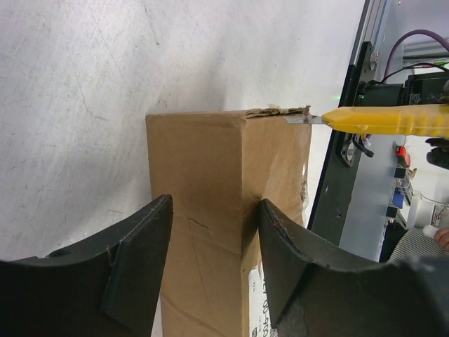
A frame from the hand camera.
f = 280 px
- If this photo were printed on thin paper and viewed from the printed side, on which side would the yellow utility knife seen at (426, 119) be: right or left?
- Right.
- If someone blew on the yellow utility knife seen at (426, 119) from the side facing the middle of the photo, which way would it drift in the image, left or right?
- Right.
